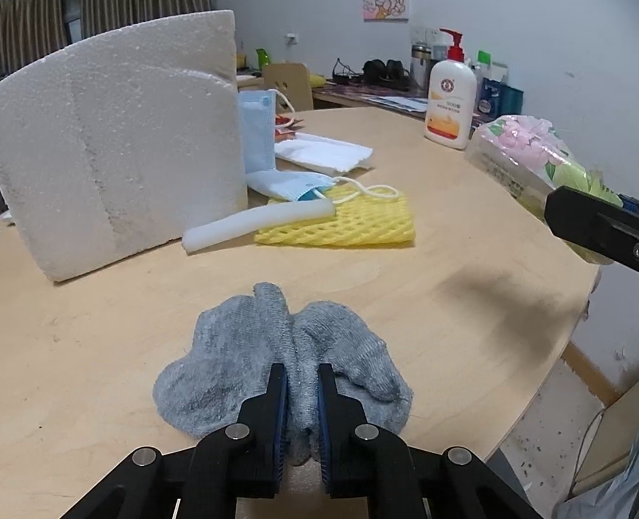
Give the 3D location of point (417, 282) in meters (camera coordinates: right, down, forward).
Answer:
(0.060, 0.013, 0.180)

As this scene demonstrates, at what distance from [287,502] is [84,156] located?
210 millimetres

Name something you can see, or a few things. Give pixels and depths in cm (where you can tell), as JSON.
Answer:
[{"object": "upright white foam block", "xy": [115, 149], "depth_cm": 14.7}, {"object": "lotion pump bottle", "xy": [448, 99], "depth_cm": 39.2}, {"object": "white foam tube", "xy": [248, 223], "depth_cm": 20.0}, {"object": "round wooden table", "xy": [470, 267], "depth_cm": 19.5}, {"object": "yellow foam net", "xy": [347, 225]}, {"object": "blue face mask", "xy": [288, 183], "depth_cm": 23.4}]

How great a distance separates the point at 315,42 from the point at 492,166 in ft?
6.554

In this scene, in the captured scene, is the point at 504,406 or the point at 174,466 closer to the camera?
the point at 174,466

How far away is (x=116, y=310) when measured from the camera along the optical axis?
6.03 inches

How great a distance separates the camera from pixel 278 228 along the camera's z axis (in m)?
0.203

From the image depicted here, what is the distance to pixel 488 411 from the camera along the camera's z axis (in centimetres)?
11.2

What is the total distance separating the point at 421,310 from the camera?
16.2 cm

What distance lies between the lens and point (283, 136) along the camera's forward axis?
1.192 ft

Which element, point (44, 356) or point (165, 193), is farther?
point (165, 193)

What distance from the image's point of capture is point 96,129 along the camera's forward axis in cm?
13.3

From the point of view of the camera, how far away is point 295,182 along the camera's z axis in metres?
0.234

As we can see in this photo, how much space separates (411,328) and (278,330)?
74 millimetres

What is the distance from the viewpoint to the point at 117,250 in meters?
0.184

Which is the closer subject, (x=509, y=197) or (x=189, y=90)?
(x=189, y=90)

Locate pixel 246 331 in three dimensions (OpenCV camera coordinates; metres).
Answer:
(-0.030, 0.029, 0.120)

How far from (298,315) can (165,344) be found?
7.3cm
